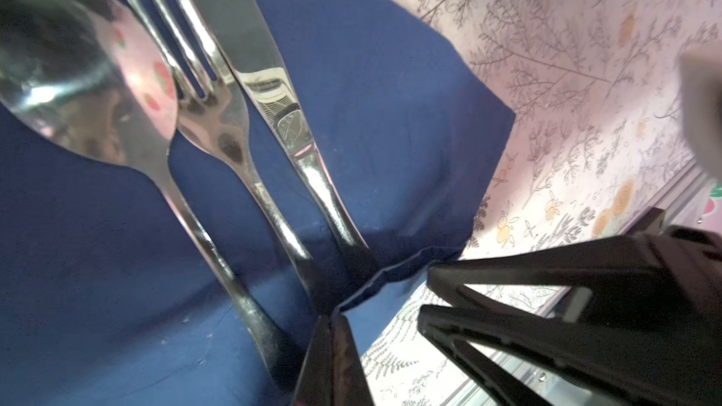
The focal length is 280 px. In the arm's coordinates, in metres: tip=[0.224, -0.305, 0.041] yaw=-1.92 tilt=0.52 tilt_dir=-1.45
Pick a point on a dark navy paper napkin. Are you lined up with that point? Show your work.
Dark navy paper napkin: pixel (377, 91)
Spot straight below the gripper: (299, 283)
Offset right in the image ≈ 0.036 m
Offset up in the image ≈ 0.075 m
Image right, in the arm's axes = (cos(yaw), sin(yaw)) = (cos(-1.92), sin(-1.92)) = (-0.342, -0.940)
Image up, in the arm's axes = (-sin(yaw), cos(yaw)) = (0.940, -0.342)
Move = offset right × image right + offset up × image up = 0.036 × (-0.342, -0.940) + 0.075 × (0.940, -0.342) = (0.058, -0.059) m
New position = tip + move = (0.224, -0.305) + (0.058, -0.059) = (0.282, -0.364) m
Distance to move = √(0.058² + (-0.059)²) = 0.083 m
Lined up (within 0.02 m)? 0.083 ≥ 0.02, so no
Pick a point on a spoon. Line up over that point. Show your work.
Spoon: pixel (68, 61)
Spot straight below the gripper: (299, 283)
Offset right in the image ≈ -0.059 m
Offset up in the image ≈ 0.080 m
Image right, in the arm's axes = (cos(yaw), sin(yaw)) = (cos(-1.92), sin(-1.92)) = (-0.342, -0.940)
Image up, in the arm's axes = (-sin(yaw), cos(yaw)) = (0.940, -0.342)
Move = offset right × image right + offset up × image up = -0.059 × (-0.342, -0.940) + 0.080 × (0.940, -0.342) = (0.095, 0.028) m
New position = tip + move = (0.224, -0.305) + (0.095, 0.028) = (0.319, -0.277) m
Distance to move = √(0.095² + 0.028²) = 0.099 m
Lined up to begin with (within 0.02 m)? 0.099 ≥ 0.02, so no
